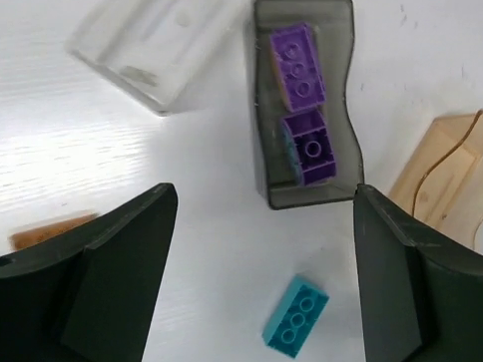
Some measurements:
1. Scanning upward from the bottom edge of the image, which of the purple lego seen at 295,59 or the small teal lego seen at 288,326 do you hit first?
the small teal lego
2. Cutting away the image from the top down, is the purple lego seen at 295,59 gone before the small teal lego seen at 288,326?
yes
